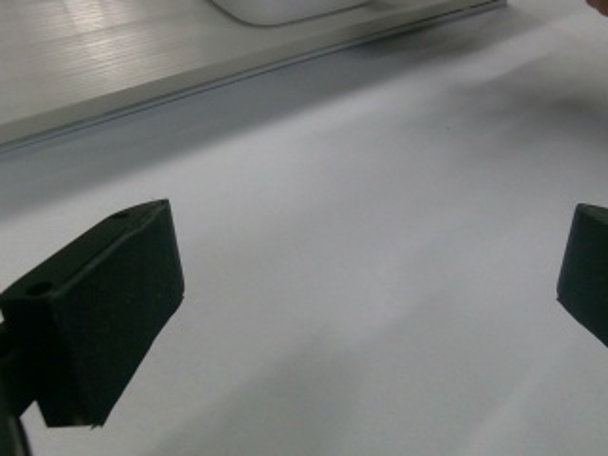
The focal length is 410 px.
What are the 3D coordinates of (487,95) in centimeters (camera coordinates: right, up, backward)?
(11.4, 8.2, -24.7)

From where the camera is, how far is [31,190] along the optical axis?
0.189m

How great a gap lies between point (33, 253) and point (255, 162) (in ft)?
0.319

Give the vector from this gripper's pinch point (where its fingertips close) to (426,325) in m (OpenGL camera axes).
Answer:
(0.025, -0.034, -0.038)

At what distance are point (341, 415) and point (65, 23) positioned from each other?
0.265 m

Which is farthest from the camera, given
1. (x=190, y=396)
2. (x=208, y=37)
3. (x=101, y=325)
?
(x=208, y=37)

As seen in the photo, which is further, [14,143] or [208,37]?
[208,37]

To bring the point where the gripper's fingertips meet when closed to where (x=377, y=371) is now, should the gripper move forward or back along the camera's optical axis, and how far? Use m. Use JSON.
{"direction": "forward", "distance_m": 0.027}

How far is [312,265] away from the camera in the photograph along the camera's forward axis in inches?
6.50

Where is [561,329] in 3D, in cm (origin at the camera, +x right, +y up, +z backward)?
(9.7, -3.9, -14.7)

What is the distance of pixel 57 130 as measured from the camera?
0.681 feet

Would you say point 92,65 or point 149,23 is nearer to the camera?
point 92,65

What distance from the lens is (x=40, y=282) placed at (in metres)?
0.065

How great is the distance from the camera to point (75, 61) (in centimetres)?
22.8

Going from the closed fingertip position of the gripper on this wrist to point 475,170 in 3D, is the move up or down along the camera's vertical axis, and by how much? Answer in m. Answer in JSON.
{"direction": "up", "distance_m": 0.032}

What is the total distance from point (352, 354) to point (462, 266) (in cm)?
6.1

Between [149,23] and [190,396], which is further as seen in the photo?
[149,23]

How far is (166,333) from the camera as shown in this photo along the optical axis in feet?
0.480

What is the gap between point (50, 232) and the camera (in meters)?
0.174

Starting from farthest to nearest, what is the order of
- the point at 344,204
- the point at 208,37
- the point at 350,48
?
the point at 350,48, the point at 208,37, the point at 344,204

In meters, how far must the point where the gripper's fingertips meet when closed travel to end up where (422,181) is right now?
0.098

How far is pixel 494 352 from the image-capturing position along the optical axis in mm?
141

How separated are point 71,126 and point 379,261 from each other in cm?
16.1

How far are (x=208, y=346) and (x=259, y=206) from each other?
6.7cm

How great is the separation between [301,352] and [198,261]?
0.055 metres

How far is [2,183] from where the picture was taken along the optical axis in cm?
19.1

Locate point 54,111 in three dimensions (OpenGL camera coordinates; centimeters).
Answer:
(-11.5, 5.4, -20.1)
